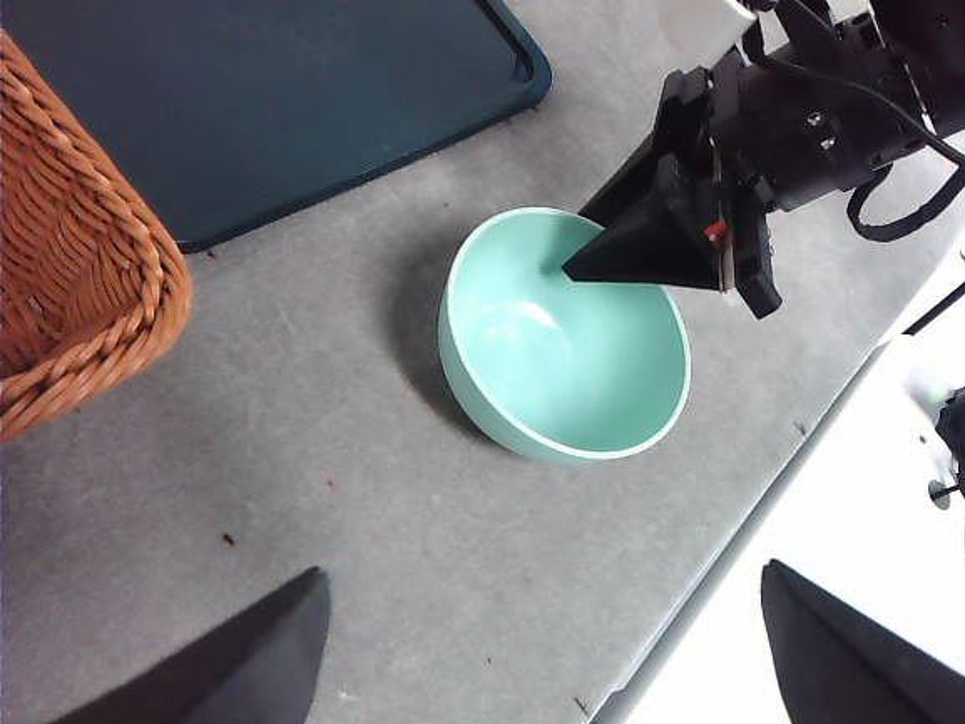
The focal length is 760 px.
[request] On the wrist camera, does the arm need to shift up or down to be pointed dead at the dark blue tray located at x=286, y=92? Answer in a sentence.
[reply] For pointing at the dark blue tray located at x=286, y=92, the required shift in the wrist image is up.
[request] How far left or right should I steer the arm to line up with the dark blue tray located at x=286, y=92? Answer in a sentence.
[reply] Seen from the wrist camera, the dark blue tray located at x=286, y=92 is offset from the fingertips by 5.0 inches left.
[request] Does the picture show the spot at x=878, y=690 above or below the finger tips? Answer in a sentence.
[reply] In the picture, the spot at x=878, y=690 is below the finger tips.
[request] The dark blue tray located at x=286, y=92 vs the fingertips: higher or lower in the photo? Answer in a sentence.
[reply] The dark blue tray located at x=286, y=92 is higher in the photo.
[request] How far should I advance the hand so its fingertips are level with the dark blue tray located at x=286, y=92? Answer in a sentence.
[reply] The approach-axis offset between the TCP and the dark blue tray located at x=286, y=92 is 11.4 inches.
